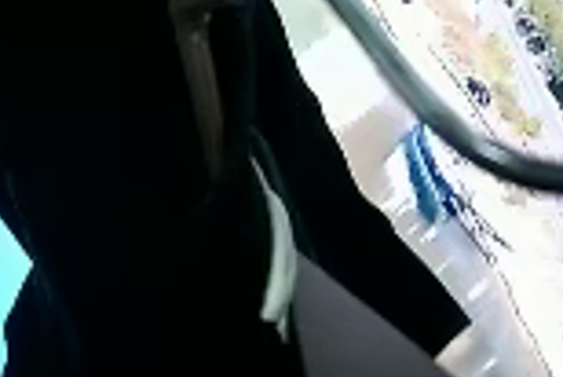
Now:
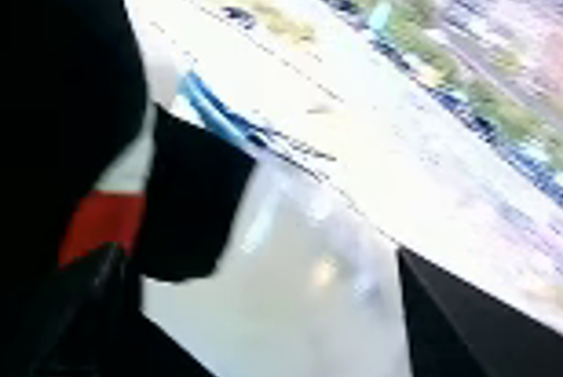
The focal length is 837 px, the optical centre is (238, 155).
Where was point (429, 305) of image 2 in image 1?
on the gripper
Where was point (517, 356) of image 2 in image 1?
on the gripper
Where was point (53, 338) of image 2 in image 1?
on the gripper
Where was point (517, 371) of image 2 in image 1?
on the gripper
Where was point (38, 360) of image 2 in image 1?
on the gripper
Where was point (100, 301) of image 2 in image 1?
on the gripper
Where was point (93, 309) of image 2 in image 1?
on the gripper
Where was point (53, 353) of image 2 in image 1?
on the gripper
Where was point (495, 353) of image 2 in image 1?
on the gripper
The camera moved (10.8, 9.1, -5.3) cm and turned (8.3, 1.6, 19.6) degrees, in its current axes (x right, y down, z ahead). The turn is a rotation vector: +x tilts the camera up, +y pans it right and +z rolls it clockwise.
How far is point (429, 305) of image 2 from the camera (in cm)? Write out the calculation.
Match in image 1: it moves with the camera, so can't triangulate
Depth ≈ 13.9 cm
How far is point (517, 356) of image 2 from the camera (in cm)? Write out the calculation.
Match in image 1: it moves with the camera, so can't triangulate
Depth ≈ 11.3 cm
